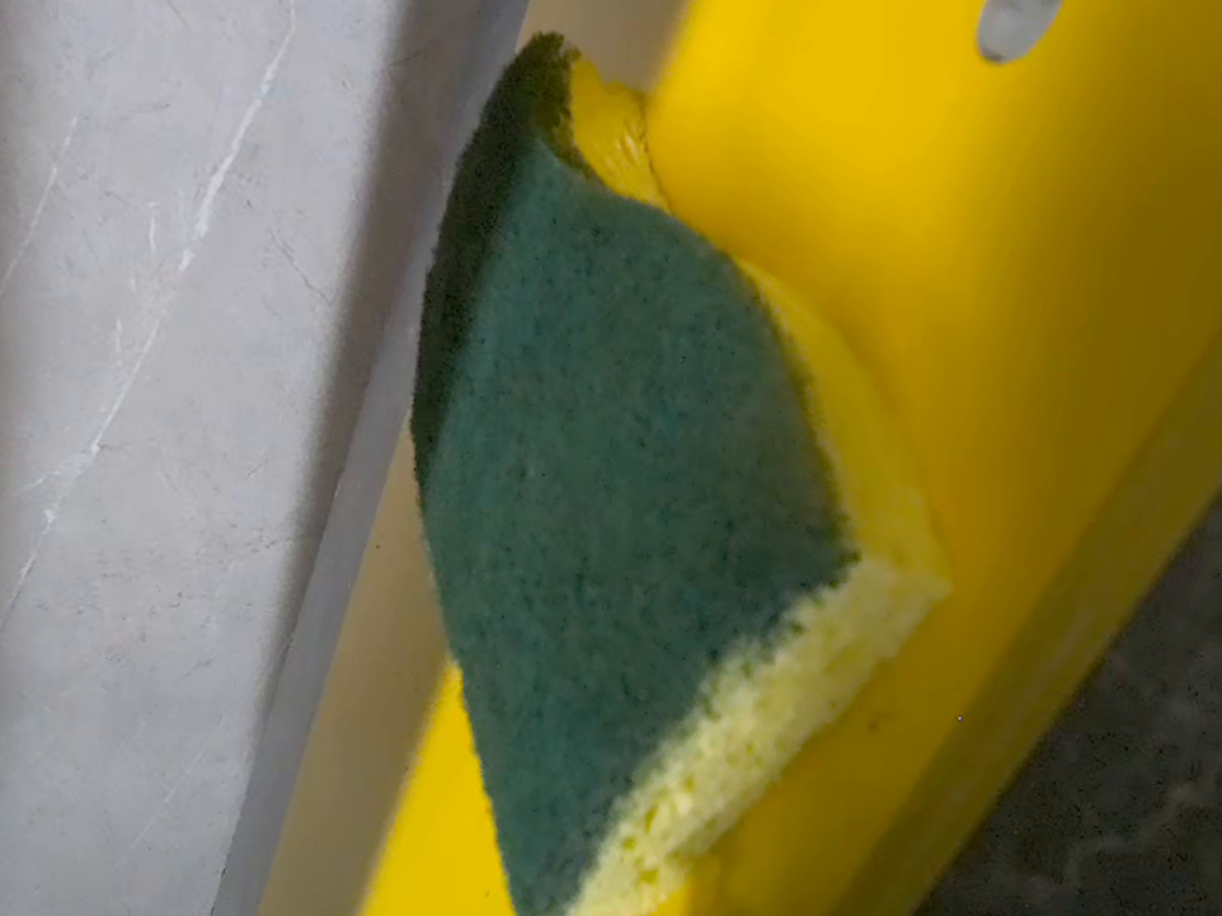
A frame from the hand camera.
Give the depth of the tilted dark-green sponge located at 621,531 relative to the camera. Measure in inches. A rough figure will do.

Around 4 inches

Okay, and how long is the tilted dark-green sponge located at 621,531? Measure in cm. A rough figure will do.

Around 11 centimeters

